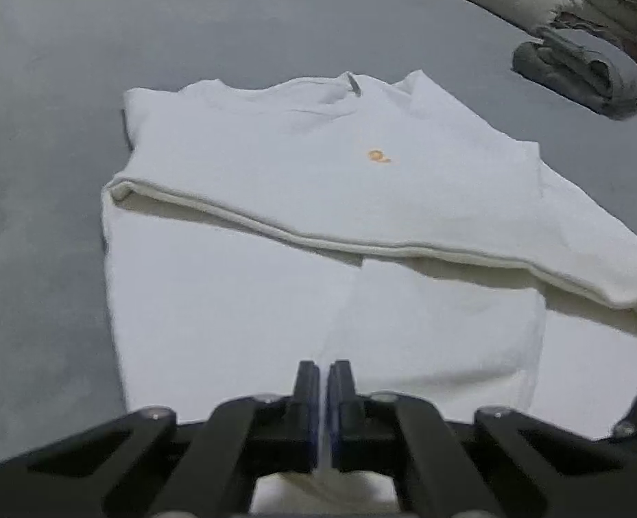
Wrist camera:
Distance, the white sweatshirt near column 313, row 167 to the folded grey garment near column 581, row 71, in cm? A rough figure will do.
50
How far is the white sweatshirt near column 313, row 167 from where the picture was taken, in cm? A rough figure will do.
35
How far from the camera would you say the folded grey garment near column 581, row 71 is, in cm? A rough figure will do.
62
What is the distance between the camera and the spot at pixel column 415, row 248, in cm? A rough figure will do.
28
